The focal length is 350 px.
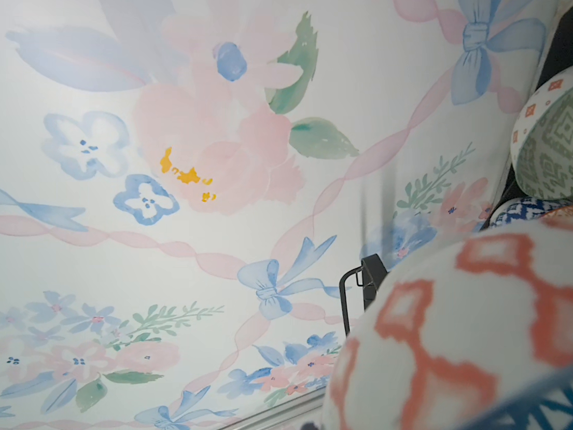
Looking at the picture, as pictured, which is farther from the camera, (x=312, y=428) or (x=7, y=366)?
(x=7, y=366)

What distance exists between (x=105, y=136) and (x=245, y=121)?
127 millimetres

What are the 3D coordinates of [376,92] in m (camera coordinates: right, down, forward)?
(0.098, -0.123, 0.379)

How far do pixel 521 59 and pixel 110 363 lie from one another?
2.265ft

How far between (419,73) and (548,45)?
14.7 centimetres

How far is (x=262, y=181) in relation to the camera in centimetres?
41.9

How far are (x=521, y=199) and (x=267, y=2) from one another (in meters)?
0.304

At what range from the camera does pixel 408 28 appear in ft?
1.129

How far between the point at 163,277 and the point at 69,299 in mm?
112

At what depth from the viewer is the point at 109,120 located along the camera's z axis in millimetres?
346

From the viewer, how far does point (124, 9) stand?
0.297 m

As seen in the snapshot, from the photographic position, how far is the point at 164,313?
0.523 meters

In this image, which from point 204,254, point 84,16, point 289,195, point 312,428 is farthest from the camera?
point 204,254

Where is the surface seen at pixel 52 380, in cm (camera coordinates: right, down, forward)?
(-35.1, 23.8, 55.8)

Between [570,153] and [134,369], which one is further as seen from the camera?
[134,369]

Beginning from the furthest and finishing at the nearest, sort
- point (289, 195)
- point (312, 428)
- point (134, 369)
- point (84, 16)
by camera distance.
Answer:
point (134, 369)
point (289, 195)
point (84, 16)
point (312, 428)

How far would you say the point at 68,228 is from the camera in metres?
0.406

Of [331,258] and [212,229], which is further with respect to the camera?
[331,258]

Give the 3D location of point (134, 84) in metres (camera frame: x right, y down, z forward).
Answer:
(-0.129, -0.104, 0.331)

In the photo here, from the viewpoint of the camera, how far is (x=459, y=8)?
340mm

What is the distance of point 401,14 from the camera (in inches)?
13.22

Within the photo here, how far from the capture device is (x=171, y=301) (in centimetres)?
51.0

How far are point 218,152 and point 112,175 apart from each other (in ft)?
0.342
